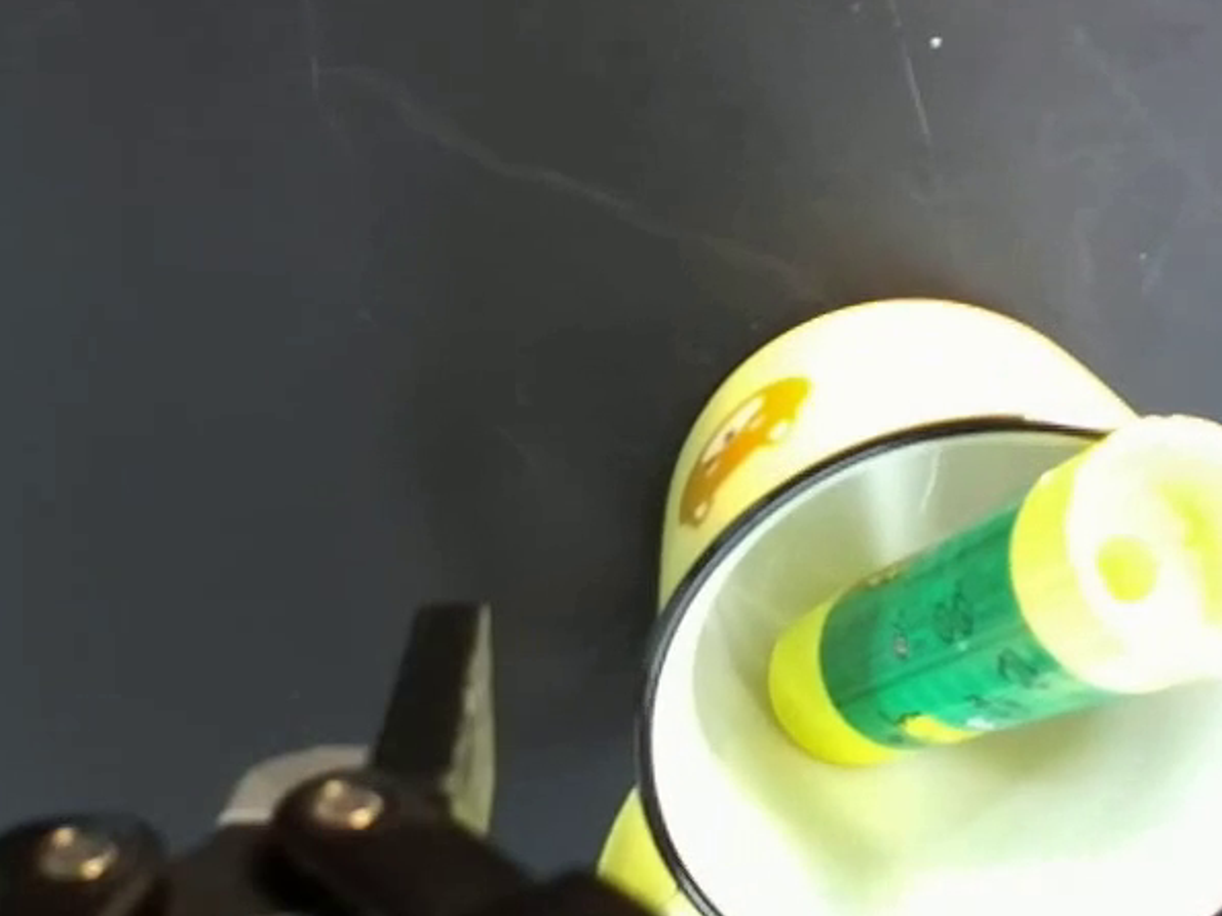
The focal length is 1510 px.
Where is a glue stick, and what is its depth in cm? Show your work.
Pixel: (1120, 590)
Edge pixels: (984, 519), (1092, 704)
Apparent size = √((1092 − 984)² + (704 − 519)²) = 214 px
Actual size ≈ 2.7 cm
Depth = focal length × actual size / apparent size = 1510 × 2.7 / 214 = 19.1 cm
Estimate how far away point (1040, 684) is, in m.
0.196
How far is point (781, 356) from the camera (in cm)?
26.2
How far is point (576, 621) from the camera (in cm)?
30.4
